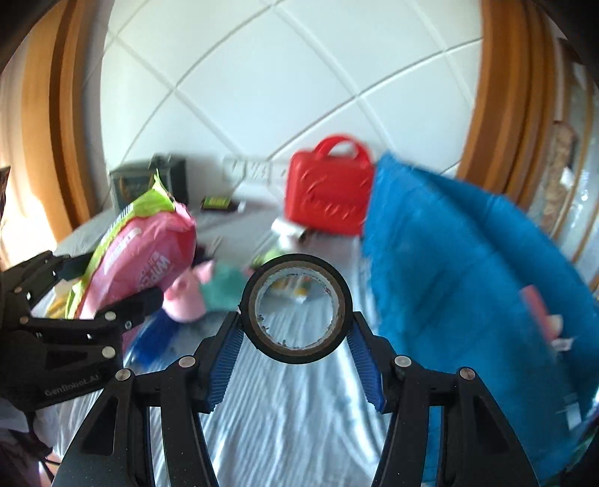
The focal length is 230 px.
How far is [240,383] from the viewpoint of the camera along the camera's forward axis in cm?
33.2

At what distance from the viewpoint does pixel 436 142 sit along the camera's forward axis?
2.141 ft

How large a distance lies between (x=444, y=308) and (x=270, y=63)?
742mm

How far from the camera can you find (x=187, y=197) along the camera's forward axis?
76.1cm

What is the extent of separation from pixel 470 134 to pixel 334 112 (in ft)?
1.659

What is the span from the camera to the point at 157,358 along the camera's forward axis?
330 millimetres

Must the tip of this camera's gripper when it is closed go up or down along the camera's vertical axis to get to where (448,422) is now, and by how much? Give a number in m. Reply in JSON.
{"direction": "down", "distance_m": 0.021}

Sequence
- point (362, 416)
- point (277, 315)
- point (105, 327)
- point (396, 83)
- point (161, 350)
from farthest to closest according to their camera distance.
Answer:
1. point (396, 83)
2. point (277, 315)
3. point (161, 350)
4. point (362, 416)
5. point (105, 327)

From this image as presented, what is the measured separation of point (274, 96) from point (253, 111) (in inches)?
3.16

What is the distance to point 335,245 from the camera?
667mm

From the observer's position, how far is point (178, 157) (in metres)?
0.678

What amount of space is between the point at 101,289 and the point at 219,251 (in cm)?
48.8

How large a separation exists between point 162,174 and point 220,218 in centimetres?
24.6

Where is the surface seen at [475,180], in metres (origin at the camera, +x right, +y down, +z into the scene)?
(0.662, -0.277, 0.621)

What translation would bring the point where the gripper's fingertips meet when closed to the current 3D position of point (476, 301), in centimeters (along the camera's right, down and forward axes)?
(15.1, 0.2, 1.8)

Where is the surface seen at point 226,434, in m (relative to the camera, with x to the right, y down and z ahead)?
(-0.102, 0.266, 0.257)

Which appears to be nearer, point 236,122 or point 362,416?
point 362,416

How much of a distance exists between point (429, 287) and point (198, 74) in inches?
31.85

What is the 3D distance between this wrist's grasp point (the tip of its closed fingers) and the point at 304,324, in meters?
0.330

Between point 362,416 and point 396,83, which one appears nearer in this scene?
point 362,416

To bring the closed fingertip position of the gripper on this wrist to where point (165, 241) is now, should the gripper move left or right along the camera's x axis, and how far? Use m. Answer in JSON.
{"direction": "left", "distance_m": 0.079}

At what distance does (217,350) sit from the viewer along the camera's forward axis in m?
0.081

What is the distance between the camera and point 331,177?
0.585 m

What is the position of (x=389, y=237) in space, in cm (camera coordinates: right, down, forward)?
(15.7, -3.0, 36.0)

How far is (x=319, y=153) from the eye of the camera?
0.582 m

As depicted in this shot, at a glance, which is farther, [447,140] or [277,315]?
[447,140]

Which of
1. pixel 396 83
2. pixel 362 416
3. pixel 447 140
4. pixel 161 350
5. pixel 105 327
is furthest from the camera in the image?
pixel 447 140
